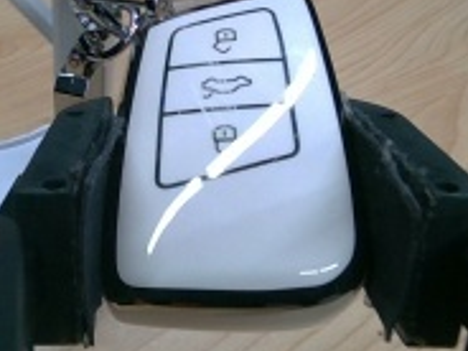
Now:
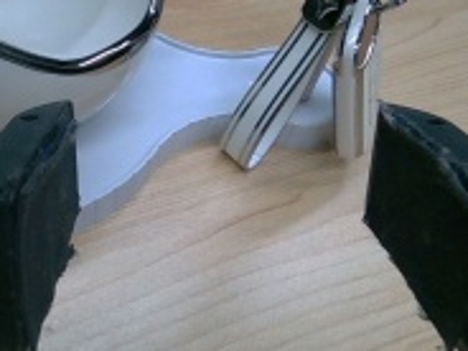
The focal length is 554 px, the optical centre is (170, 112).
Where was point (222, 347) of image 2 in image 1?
out of view
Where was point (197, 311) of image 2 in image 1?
out of view
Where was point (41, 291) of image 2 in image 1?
on the gripper
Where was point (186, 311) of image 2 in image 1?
out of view
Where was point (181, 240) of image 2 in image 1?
out of view
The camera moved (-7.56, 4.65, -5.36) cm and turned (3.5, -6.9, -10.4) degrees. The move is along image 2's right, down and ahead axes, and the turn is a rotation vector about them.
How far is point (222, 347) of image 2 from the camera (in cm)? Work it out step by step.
Match in image 1: out of view, so can't triangulate
Depth by eye ≈ 19.5 cm
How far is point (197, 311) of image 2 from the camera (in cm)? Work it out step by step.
Match in image 1: out of view, so can't triangulate
Depth by eye ≈ 20.3 cm
